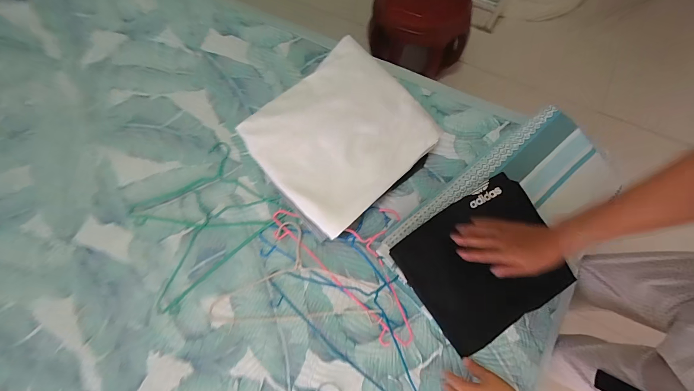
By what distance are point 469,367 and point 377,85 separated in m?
0.560

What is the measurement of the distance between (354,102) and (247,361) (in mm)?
584

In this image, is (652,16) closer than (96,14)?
No

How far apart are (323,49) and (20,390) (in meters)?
1.019

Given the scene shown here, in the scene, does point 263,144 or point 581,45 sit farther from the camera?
point 581,45

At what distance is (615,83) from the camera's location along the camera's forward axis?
4.732 feet

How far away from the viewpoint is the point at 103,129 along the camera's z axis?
743 mm

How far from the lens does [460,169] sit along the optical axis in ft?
2.291

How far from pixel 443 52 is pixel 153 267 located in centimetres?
115.7

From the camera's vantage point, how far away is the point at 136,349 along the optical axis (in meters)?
0.631

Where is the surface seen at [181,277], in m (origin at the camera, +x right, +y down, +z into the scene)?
(-0.371, 0.182, 0.670)

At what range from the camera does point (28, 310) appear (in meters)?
0.658

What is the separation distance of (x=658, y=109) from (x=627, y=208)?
1.597 metres

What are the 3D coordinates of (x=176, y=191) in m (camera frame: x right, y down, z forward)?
(-0.406, -0.009, 0.713)

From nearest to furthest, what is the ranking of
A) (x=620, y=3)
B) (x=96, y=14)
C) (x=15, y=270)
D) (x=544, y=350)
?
(x=544, y=350) → (x=15, y=270) → (x=96, y=14) → (x=620, y=3)

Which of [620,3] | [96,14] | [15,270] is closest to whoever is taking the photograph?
[15,270]

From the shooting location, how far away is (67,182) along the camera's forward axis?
28.66 inches

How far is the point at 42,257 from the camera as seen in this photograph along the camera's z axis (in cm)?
68.7

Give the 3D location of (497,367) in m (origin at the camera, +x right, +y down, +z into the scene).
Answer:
(0.303, 0.346, 0.602)

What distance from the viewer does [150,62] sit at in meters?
0.812

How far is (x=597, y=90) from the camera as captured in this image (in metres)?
1.462

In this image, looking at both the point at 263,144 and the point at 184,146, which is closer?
the point at 263,144

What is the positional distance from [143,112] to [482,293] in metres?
0.907
